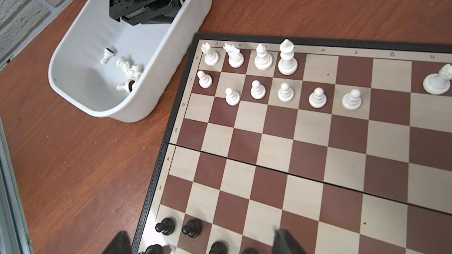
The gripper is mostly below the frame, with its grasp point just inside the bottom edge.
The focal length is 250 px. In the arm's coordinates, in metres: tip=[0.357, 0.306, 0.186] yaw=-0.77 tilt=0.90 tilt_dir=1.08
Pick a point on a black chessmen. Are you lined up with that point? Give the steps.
Black chessmen: at (216, 251)
Where the gripper would land if it went straight down: (255, 224)
Offset right in the image: about -0.036 m
Offset up in the image: about -0.021 m
Image right, in the arm's axes = (cos(yaw), sin(yaw)) = (cos(-0.77), sin(-0.77)) = (0.718, -0.696)
Image up, in the arm's axes = (-sin(yaw), cos(yaw)) = (0.696, 0.718)
Move = offset right * image right + offset up * image up = -0.036 * (0.718, -0.696) + (-0.021) * (0.696, 0.718) = (-0.040, 0.010) m
New position = tip + move = (0.357, 0.306) + (-0.040, 0.010) = (0.317, 0.316) m
Distance to move = sqrt((-0.040)^2 + 0.010^2) = 0.041 m
Lined up (within 0.02 m)? 0.041 >= 0.02, so no
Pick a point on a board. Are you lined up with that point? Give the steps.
Board: at (341, 155)
Where the gripper would land if it went straight down: (255, 224)
Offset right in the image: about 0.085 m
Offset up in the image: about 0.056 m
Image right, in the arm's axes = (cos(yaw), sin(yaw)) = (cos(-0.77), sin(-0.77)) = (0.718, -0.696)
Image up, in the arm's axes = (-sin(yaw), cos(yaw)) = (0.696, 0.718)
Move = offset right * image right + offset up * image up = 0.085 * (0.718, -0.696) + 0.056 * (0.696, 0.718) = (0.100, -0.019) m
New position = tip + move = (0.357, 0.306) + (0.100, -0.019) = (0.457, 0.287) m
Distance to move = sqrt(0.100^2 + (-0.019)^2) = 0.102 m
Lined up (within 0.02 m)? 0.102 >= 0.02, so no
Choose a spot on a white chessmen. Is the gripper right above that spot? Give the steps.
White chessmen: at (285, 62)
Where the gripper would land if it went straight down: (255, 224)
Offset right in the image: about 0.048 m
Offset up in the image: about 0.149 m
Image right, in the arm's axes = (cos(yaw), sin(yaw)) = (cos(-0.77), sin(-0.77)) = (0.718, -0.696)
Image up, in the arm's axes = (-sin(yaw), cos(yaw)) = (0.696, 0.718)
Move = offset right * image right + offset up * image up = 0.048 * (0.718, -0.696) + 0.149 * (0.696, 0.718) = (0.138, 0.074) m
New position = tip + move = (0.357, 0.306) + (0.138, 0.074) = (0.495, 0.380) m
Distance to move = sqrt(0.138^2 + 0.074^2) = 0.157 m
Lined up (within 0.02 m)? 0.157 >= 0.02, so no
